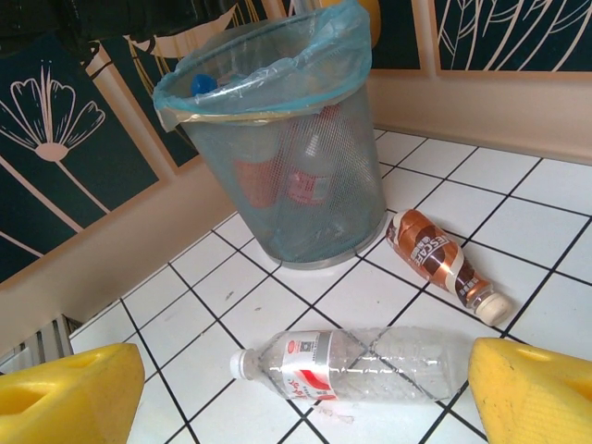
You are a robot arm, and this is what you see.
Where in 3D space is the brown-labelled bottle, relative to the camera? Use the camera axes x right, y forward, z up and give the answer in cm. [14.0, 43.4, -1.2]
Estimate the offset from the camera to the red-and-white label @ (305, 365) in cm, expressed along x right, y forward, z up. [1.0, 34.9, -13.4]
